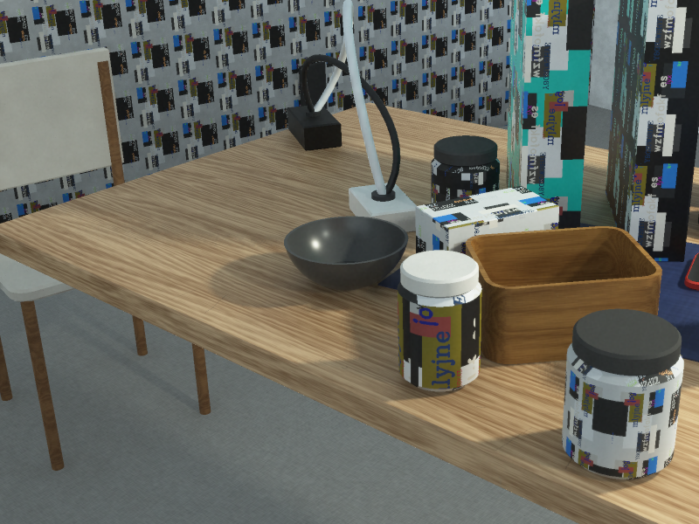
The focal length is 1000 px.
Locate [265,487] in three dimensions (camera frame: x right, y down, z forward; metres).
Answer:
(-0.186, 0.499, 2.205)

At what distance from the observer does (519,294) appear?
2.617 feet

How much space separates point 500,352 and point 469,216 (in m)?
0.150

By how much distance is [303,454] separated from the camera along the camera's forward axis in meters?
2.315

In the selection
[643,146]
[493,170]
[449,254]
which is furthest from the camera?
[493,170]

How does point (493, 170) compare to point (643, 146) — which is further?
point (493, 170)

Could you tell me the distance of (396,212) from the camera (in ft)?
3.542

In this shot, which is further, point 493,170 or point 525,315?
point 493,170

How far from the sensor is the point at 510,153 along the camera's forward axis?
1157 mm

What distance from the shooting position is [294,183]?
4.119 ft

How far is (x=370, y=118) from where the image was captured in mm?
1516

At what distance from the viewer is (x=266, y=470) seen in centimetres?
226.4

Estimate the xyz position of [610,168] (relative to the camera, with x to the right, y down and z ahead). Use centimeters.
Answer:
(29.8, -10.6, 114.1)

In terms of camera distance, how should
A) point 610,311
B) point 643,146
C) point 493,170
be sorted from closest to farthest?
1. point 610,311
2. point 643,146
3. point 493,170

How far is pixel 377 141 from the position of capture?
140.8cm

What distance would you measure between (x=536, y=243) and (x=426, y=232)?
0.334 feet

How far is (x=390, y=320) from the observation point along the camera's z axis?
905 millimetres

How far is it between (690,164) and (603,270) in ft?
0.461

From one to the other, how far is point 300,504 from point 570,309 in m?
1.452

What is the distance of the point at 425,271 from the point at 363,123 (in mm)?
356

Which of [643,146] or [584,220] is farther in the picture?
[584,220]

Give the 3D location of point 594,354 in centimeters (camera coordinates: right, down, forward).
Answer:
(16.0, 6.0, 65.0)

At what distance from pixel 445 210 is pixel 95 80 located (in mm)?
1734
